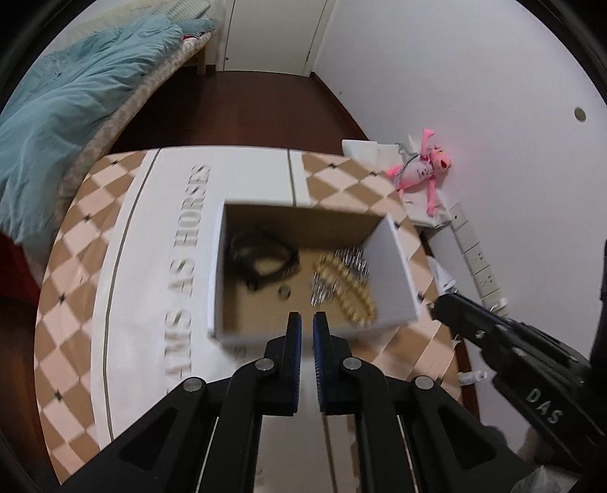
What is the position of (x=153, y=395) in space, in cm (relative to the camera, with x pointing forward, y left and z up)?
(15.7, 14.4, -13.1)

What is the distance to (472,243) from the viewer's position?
0.668 metres

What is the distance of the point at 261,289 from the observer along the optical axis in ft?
0.789

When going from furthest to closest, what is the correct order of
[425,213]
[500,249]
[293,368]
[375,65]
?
[375,65] > [425,213] > [500,249] > [293,368]

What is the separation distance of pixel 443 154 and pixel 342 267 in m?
0.722

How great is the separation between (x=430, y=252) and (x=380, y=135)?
2.264 ft

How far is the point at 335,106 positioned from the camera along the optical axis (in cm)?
149.3

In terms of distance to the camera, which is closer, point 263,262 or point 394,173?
point 263,262

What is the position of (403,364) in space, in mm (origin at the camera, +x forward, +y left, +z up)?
(236, -115, -126)

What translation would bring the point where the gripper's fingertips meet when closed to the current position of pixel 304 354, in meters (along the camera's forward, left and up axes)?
(0.090, 0.000, -0.062)

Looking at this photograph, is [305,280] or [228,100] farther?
[228,100]

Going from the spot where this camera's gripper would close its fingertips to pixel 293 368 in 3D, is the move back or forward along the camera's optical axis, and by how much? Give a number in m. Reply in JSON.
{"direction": "back", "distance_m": 0.051}

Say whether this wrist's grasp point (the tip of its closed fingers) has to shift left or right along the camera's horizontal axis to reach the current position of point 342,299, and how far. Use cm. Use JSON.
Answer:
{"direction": "right", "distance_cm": 4.2}

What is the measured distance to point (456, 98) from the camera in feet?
1.907

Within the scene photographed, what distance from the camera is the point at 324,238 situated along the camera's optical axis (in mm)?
267

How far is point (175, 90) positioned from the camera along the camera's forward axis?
1.234 meters

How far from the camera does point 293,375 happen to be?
77 millimetres

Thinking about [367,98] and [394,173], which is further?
[367,98]

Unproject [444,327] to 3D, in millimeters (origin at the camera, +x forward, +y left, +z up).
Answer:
(274, -195, -97)

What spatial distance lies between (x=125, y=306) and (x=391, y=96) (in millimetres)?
1314

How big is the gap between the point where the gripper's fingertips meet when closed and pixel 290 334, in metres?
0.031

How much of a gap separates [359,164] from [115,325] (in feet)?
1.471

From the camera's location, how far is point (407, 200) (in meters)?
0.807

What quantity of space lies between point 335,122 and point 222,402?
1660 mm

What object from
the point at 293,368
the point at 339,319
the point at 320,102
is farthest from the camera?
the point at 320,102

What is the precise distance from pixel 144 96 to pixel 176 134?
0.563m

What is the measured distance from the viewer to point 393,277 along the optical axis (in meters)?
0.232
